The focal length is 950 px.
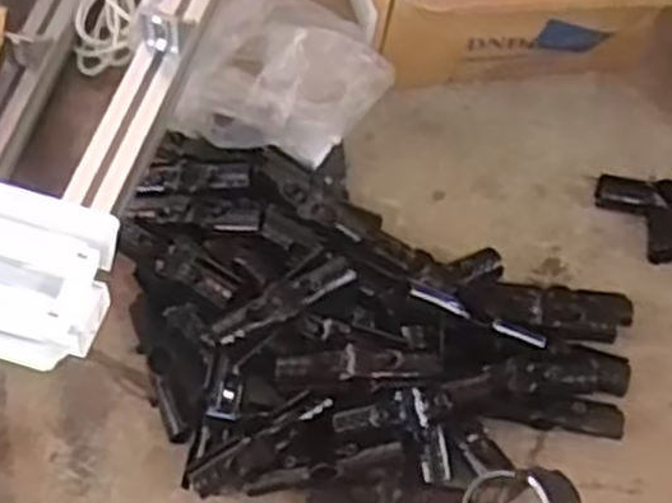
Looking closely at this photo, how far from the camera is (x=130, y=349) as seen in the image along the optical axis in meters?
0.835

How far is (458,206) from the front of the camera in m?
0.958

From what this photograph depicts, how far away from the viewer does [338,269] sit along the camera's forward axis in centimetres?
81.9

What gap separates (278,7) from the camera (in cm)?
96.3

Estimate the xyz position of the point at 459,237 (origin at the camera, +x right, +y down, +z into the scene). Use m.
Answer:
(0.121, -0.013, 0.938)

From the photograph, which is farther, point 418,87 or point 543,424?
point 418,87

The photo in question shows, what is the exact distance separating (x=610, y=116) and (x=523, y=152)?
0.385 ft

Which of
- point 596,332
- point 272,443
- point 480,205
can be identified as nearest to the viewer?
point 272,443

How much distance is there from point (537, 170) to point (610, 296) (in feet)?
0.567

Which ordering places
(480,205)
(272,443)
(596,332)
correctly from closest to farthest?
1. (272,443)
2. (596,332)
3. (480,205)

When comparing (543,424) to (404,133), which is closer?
(543,424)

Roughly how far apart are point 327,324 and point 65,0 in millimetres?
493

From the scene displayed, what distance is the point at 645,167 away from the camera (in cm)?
100.7

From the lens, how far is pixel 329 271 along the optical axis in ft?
2.673

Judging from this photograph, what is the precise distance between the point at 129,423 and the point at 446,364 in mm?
276

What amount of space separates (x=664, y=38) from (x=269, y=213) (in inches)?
21.00

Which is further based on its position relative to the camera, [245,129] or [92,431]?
[245,129]

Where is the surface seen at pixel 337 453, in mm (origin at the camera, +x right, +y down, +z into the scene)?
(1, 164, 758)

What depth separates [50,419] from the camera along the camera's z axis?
790 mm

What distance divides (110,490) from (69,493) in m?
0.033

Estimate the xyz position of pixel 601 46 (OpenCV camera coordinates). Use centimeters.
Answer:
(29.1, -22.5, 106.5)

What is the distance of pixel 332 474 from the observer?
2.483ft

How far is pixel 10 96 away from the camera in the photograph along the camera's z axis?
93.5 centimetres
